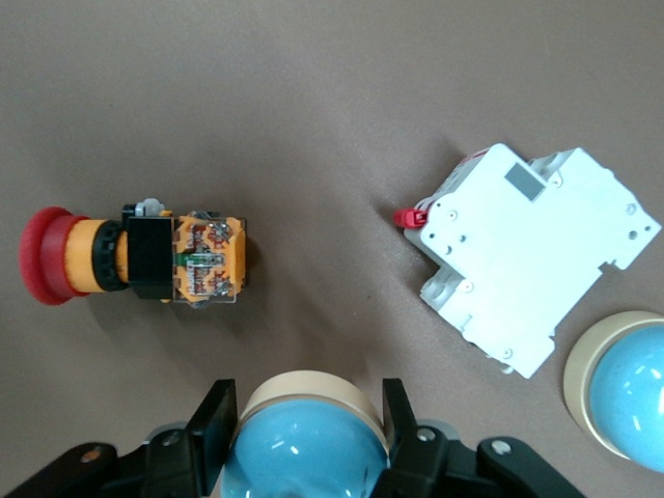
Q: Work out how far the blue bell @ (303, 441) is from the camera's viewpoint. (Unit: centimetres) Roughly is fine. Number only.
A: 12
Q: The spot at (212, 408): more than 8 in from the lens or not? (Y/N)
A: N.
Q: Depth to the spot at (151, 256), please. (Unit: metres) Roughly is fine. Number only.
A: 0.15
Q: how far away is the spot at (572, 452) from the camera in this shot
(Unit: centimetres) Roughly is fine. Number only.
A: 19
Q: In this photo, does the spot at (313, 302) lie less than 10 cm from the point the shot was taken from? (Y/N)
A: N.
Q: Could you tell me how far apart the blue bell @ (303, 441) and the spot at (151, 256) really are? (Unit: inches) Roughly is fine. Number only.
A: 3
